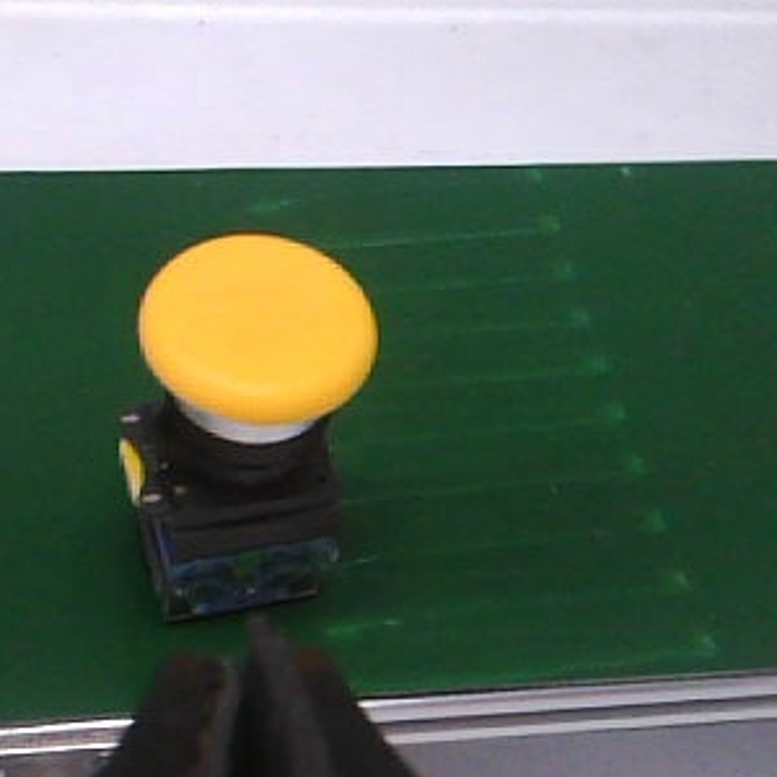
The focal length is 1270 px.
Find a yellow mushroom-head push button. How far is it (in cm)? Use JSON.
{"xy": [257, 325], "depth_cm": 20.9}
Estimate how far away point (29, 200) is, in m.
0.317
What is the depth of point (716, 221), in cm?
33.5
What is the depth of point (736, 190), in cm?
34.3
